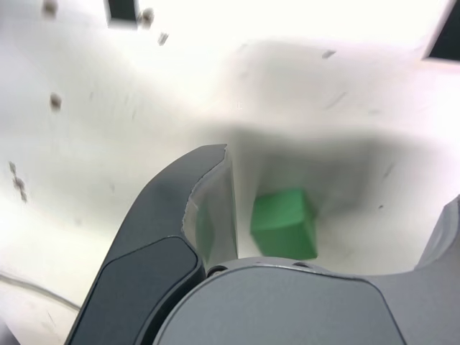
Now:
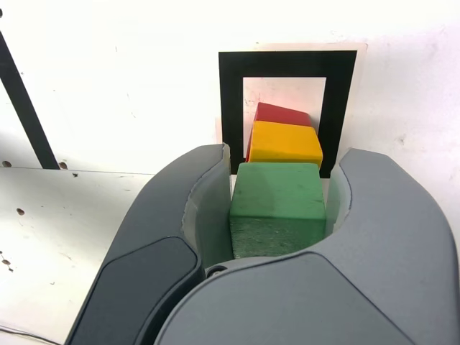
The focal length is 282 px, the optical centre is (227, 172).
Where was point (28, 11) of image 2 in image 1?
out of view
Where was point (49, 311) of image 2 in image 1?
[65, 260]
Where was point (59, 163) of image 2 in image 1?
[141, 12]
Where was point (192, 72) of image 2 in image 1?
out of view
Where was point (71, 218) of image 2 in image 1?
[133, 120]
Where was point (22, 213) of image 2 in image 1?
[58, 105]
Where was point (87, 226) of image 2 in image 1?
[154, 136]
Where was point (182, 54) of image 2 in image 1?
out of view
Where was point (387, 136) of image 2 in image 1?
out of view
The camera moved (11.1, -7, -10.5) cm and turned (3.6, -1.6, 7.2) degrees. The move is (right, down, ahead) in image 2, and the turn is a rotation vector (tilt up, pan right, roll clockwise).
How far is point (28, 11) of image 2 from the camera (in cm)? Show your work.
Match in image 1: out of view, so can't triangulate
Depth by eye ~ 20.7 cm
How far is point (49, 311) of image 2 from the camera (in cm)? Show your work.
Match in image 1: (65, 260)
Lens distortion: small
Without the rotation = (65, 260) rotated by (-3.6, 1.6, -7.2) degrees = (85, 298)
Disparity in x = 85 - 49 = 36 px
Pixels from centre = 85 - 227 = -142 px
Depth = (focal length * move right - pixels from centre * move ahead) / disparity = (282 * 11.1 - (-142) * (-10.5)) / 36 = (3130.2 - 1491) / 36 = 1639.2 / 36 = 45.5 cm
